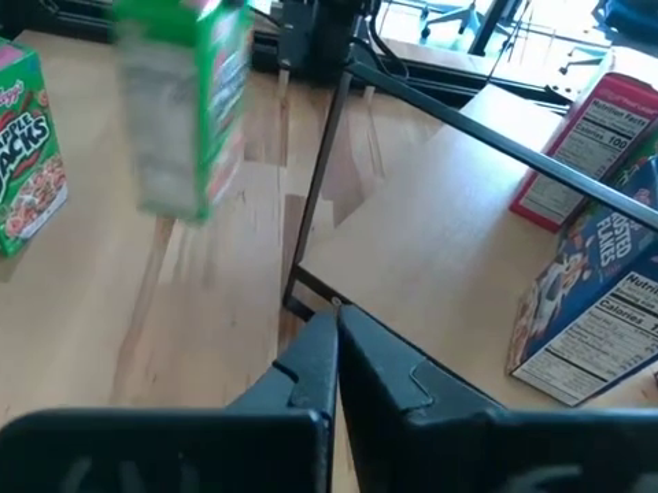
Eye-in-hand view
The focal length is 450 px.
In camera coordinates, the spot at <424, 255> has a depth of thirty-two centimetres.
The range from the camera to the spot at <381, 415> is seven centimetres.
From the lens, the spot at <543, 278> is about twenty-nine centimetres away.
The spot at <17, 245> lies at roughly twenty-nine centimetres from the camera.
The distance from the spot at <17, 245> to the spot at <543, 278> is thirty-five centimetres.
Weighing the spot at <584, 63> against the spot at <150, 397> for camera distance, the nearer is the spot at <150, 397>.
